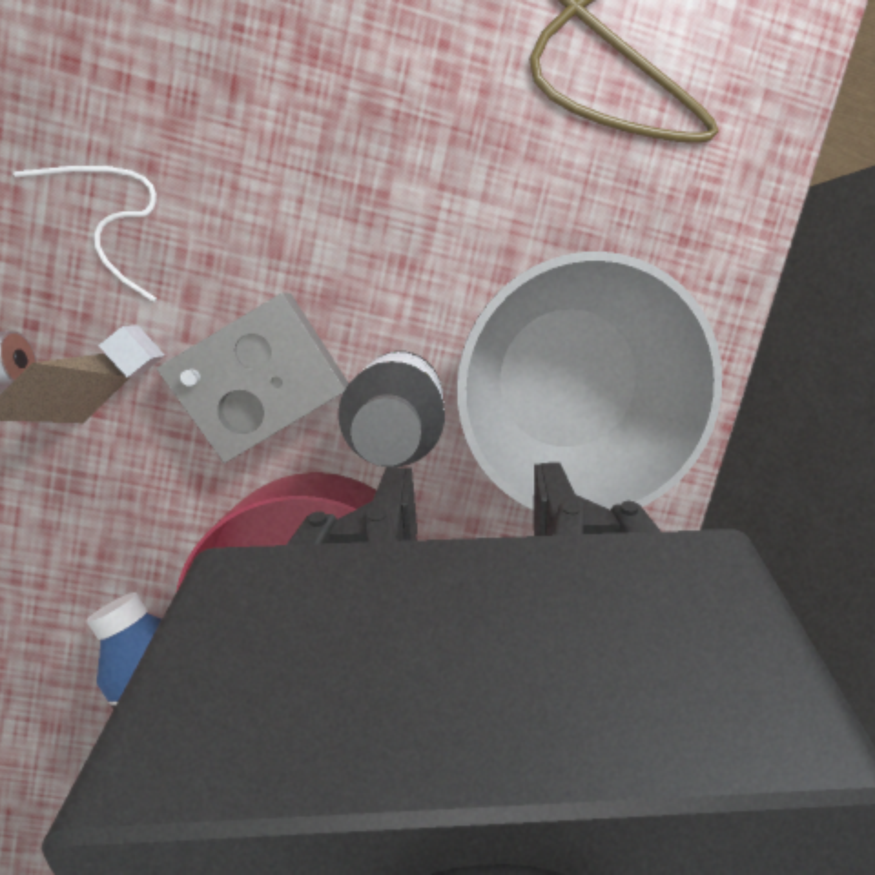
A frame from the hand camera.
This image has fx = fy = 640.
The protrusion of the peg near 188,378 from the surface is 0.6 centimeters.
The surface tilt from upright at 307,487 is 0°.
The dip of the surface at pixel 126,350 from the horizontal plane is 1°.
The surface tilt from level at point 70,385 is 74°.
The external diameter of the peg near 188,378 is 0.9 centimeters.
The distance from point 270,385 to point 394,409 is 14.3 centimeters.
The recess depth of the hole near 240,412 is 1.0 centimeters.
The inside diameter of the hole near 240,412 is 2.7 centimeters.
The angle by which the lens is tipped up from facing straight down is 11°.
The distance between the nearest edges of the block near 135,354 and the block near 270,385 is 0.7 centimeters.
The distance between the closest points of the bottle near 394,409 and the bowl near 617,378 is 0.8 centimeters.
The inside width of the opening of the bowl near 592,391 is 14.2 centimeters.
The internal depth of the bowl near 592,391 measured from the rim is 6.3 centimeters.
